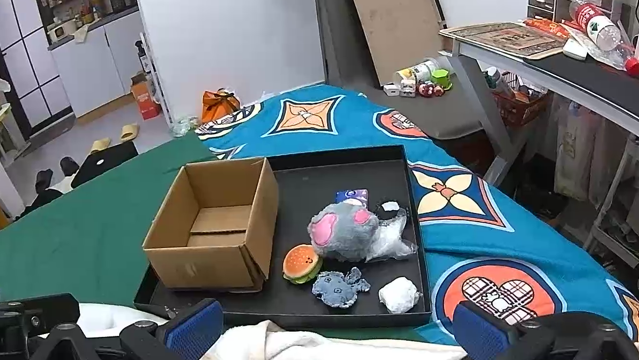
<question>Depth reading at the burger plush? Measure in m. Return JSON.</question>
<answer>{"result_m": 0.451}</answer>
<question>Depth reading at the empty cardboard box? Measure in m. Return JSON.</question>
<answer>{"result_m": 0.547}</answer>
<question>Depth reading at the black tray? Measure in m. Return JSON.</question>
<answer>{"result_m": 0.401}</answer>
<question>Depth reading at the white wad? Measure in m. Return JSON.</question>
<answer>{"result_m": 0.408}</answer>
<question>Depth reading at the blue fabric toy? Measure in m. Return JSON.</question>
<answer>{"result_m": 0.433}</answer>
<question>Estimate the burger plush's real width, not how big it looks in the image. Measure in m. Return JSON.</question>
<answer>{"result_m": 0.047}</answer>
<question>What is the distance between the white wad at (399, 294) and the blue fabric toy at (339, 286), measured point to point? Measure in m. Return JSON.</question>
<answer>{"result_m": 0.074}</answer>
